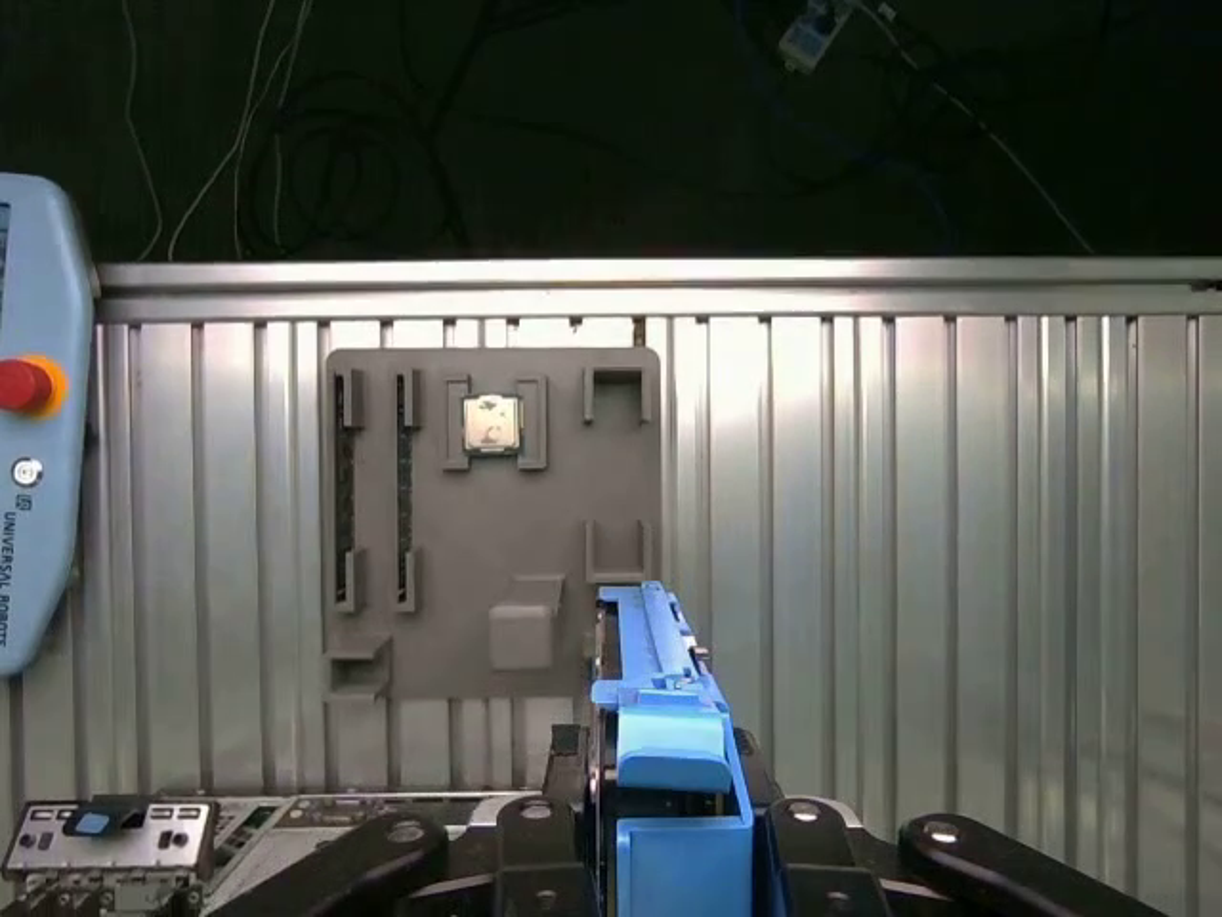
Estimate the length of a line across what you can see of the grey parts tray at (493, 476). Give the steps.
Actual size: about 21.5 cm
Edge pixels: (491, 350), (491, 694)
Size in the image = 694 - 350 = 344 px
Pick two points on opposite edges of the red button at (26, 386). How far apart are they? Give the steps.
Actual size: about 2.8 cm
Edge pixels: (26, 362), (26, 411)
Size in the image = 411 - 362 = 49 px
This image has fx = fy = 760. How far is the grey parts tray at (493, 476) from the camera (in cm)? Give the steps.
Distance = focal length * actual size / size in the image = 760 * 21.5 / 344 = 47.5 cm
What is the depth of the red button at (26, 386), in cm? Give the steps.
Distance = focal length * actual size / size in the image = 760 * 2.8 / 49 = 43.4 cm
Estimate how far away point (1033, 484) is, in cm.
48.6
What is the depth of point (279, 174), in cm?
131.4
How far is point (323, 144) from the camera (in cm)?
131.2
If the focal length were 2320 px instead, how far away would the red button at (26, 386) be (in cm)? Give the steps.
Distance = focal length * actual size / size in the image = 2320 * 2.8 / 49 = 132.6 cm
